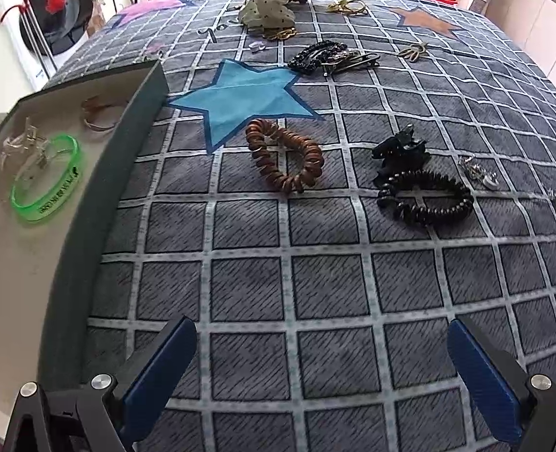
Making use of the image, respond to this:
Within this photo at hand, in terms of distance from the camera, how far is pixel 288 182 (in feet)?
0.573

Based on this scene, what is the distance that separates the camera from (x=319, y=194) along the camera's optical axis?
18.0cm

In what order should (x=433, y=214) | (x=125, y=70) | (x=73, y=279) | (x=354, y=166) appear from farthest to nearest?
(x=125, y=70)
(x=354, y=166)
(x=433, y=214)
(x=73, y=279)

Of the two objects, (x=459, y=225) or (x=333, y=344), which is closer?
(x=333, y=344)

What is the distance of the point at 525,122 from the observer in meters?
0.221

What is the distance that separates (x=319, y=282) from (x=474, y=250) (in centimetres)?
9.7

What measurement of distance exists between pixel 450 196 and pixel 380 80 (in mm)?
135

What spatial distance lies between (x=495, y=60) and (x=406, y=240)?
0.350m

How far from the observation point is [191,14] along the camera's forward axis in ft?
1.187

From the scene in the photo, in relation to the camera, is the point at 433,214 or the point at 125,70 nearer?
the point at 433,214

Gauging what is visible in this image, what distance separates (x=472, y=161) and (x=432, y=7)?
441mm

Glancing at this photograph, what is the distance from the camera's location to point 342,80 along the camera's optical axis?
24.2 cm

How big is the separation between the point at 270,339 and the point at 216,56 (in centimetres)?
27.6

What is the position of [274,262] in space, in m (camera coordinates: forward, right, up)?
(0.158, -0.002, -0.019)

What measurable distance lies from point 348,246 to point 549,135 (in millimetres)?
278

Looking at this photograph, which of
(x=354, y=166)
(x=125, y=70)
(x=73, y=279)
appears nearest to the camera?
(x=73, y=279)

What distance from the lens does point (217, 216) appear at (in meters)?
0.174

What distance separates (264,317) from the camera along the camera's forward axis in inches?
5.67

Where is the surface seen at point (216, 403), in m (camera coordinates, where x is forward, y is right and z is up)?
(0.123, -0.032, -0.082)

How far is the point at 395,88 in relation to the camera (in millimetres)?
237

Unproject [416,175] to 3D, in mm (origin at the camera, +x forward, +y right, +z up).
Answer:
(177, 88, 33)

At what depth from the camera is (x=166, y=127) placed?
0.718 feet

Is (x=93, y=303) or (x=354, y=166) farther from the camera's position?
(x=354, y=166)
